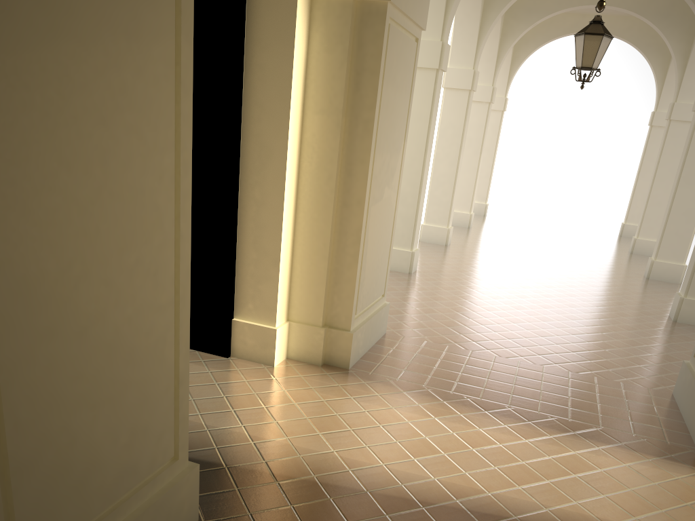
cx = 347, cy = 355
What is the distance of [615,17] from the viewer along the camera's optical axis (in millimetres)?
18584

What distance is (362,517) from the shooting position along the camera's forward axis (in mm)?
4086

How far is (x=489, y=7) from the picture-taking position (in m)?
13.0

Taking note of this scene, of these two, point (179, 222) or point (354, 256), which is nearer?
point (179, 222)

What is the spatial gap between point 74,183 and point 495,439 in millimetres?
4141

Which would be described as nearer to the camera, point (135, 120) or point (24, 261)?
point (24, 261)

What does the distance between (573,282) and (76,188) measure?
37.6 ft

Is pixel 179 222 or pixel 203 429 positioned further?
pixel 203 429

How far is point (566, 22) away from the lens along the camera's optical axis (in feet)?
62.5

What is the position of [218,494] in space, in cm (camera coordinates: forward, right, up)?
(416, -91, -97)

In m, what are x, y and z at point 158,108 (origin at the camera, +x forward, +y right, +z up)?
(2.72, -0.87, 1.13)

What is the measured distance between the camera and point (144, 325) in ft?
9.76

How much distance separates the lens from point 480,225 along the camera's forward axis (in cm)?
1907

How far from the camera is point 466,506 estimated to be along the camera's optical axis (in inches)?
171

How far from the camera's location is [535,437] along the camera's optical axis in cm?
551

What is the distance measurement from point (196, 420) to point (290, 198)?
2416 millimetres

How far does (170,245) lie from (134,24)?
993mm

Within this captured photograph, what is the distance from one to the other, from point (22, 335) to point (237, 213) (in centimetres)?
400

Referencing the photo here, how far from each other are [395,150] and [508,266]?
7138mm

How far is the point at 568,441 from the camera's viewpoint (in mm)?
5489

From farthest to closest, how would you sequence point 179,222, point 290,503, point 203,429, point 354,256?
point 354,256 → point 203,429 → point 290,503 → point 179,222

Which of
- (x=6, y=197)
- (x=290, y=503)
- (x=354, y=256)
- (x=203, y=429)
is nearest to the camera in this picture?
(x=6, y=197)

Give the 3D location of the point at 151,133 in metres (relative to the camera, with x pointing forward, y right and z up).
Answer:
(2.71, -0.90, 1.01)
